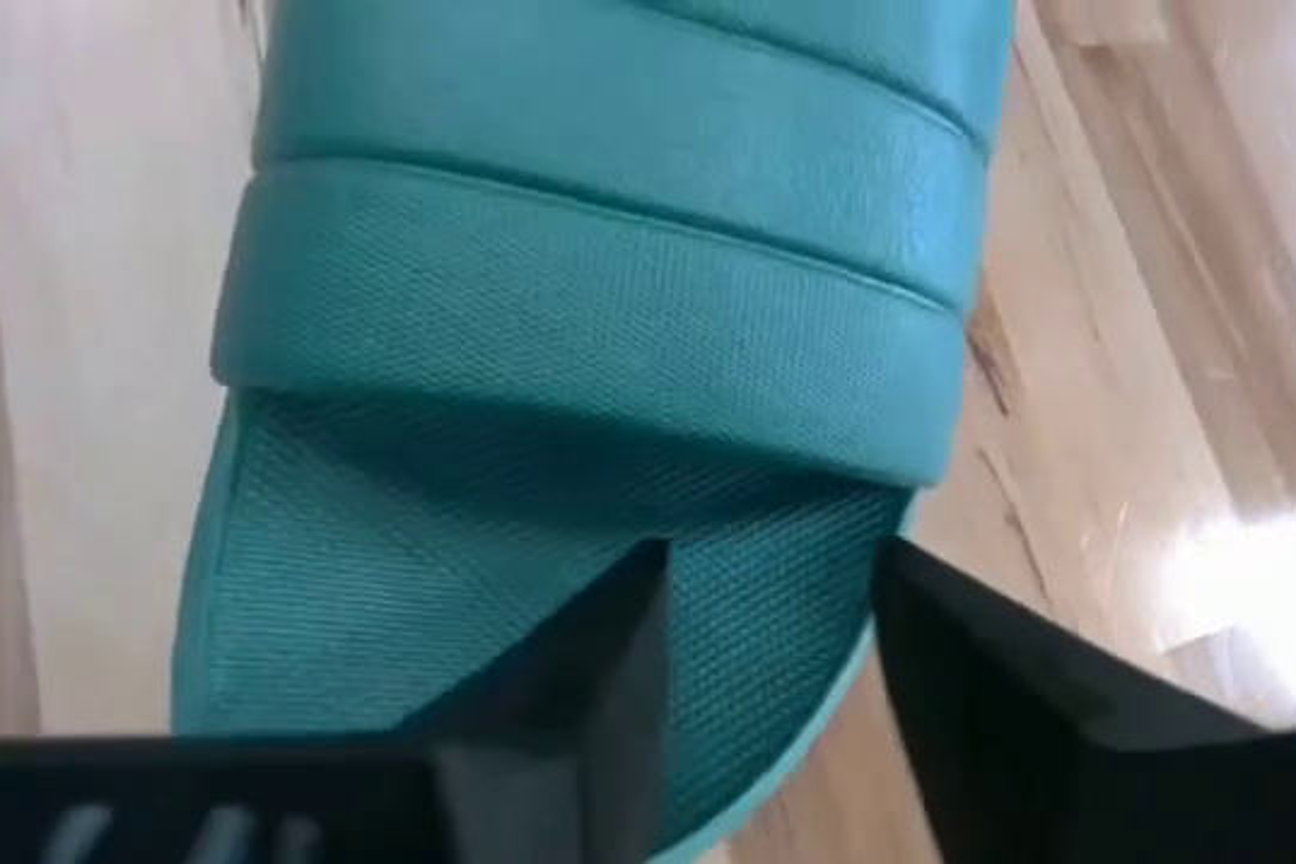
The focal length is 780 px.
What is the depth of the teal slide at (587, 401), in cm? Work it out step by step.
Physical span ≈ 8.9 cm
Edge pixels: (214, 353), (946, 449)
Span in pixels = √((946 − 214)² + (449 − 353)²) = 738 px
Depth = focal length × physical span ÷ span in pixels = 780 × 8.9 ÷ 738 = 9.4 cm
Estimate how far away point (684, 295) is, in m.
0.087
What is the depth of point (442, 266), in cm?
8.4
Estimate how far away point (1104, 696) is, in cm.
6.3
